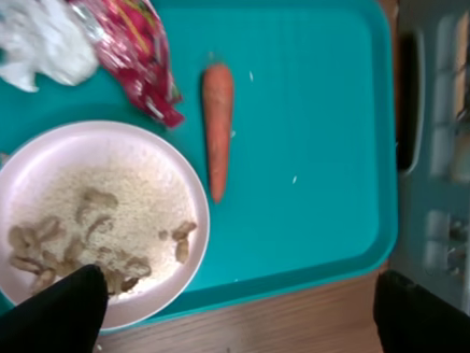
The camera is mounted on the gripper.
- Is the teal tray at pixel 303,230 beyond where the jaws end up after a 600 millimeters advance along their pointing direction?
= no
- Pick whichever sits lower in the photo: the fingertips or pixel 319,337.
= pixel 319,337
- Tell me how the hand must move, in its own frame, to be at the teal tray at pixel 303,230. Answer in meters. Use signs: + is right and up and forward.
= (0.067, -0.163, 0.236)
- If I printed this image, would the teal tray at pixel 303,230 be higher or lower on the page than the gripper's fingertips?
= higher
